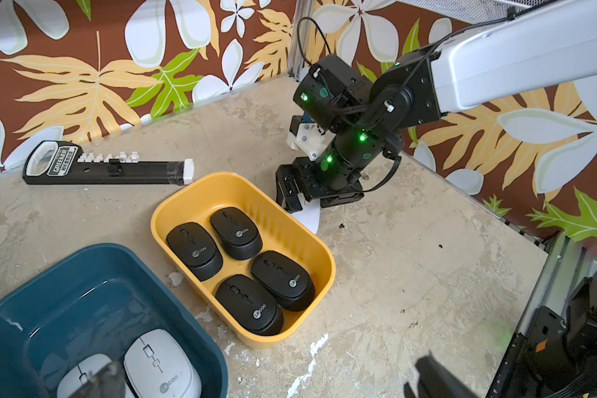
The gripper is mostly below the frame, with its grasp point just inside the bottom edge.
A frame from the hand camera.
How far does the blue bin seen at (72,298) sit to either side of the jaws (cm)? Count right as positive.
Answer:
-25.7
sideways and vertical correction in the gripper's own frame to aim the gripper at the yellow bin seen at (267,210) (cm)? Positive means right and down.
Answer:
[-1.2, 12.7]
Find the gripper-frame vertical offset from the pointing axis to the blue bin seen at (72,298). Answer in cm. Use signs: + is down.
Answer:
17.9
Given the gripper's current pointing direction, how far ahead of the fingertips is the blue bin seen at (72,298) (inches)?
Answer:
9.0
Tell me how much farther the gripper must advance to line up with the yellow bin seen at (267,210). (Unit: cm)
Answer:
35.6
